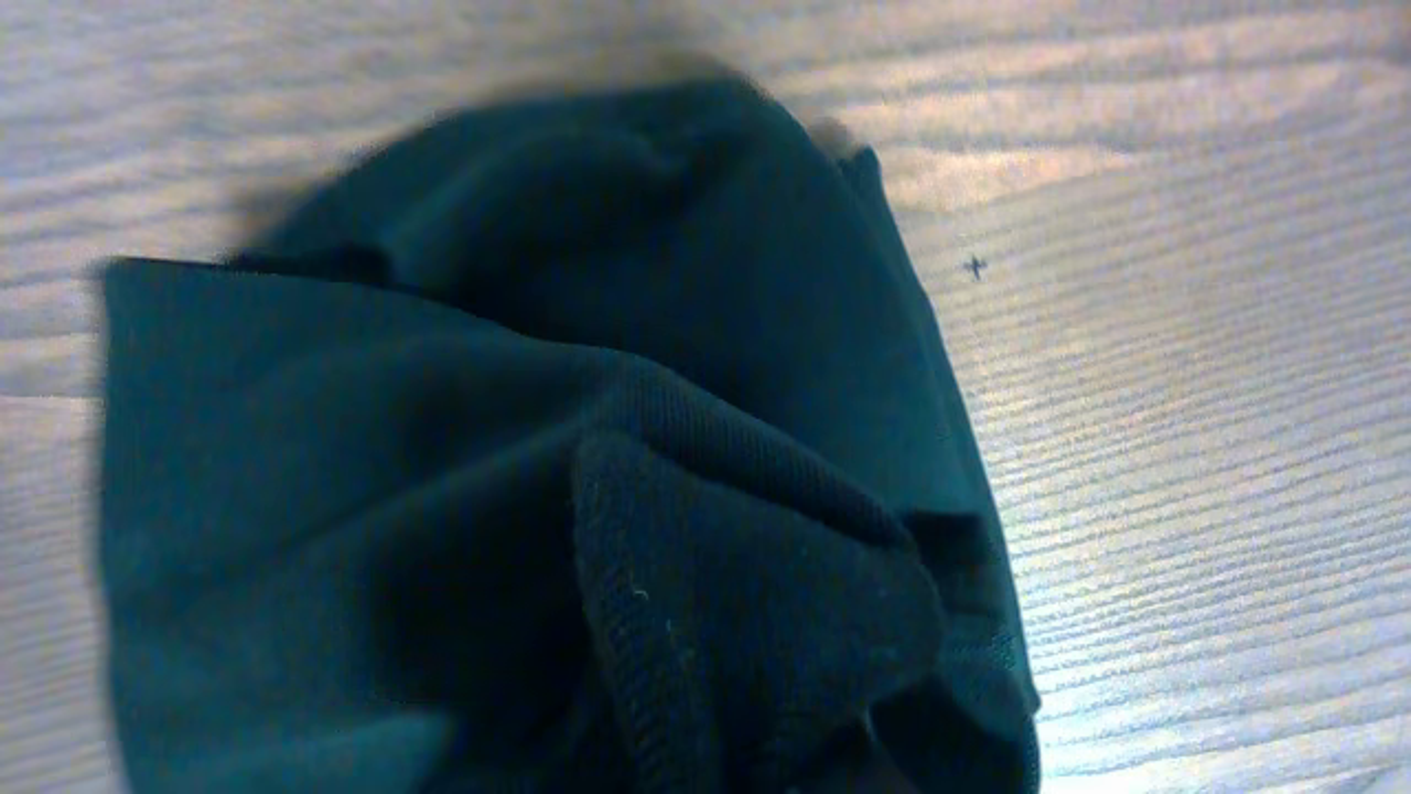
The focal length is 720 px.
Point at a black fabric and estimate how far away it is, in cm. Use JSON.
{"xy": [525, 334], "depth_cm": 18.3}
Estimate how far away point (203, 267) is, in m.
0.183
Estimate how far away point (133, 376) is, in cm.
18.1
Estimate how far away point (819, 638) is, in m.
0.082
